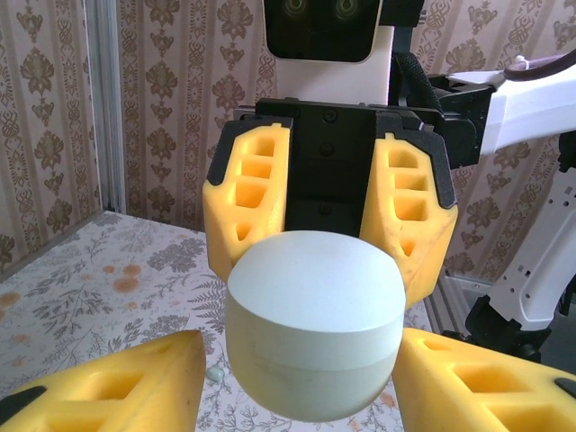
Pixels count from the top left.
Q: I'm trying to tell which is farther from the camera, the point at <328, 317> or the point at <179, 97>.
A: the point at <179, 97>
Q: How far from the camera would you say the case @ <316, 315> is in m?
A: approx. 0.06 meters
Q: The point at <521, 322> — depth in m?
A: approx. 0.42 meters
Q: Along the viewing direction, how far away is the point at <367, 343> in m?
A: approx. 0.06 meters
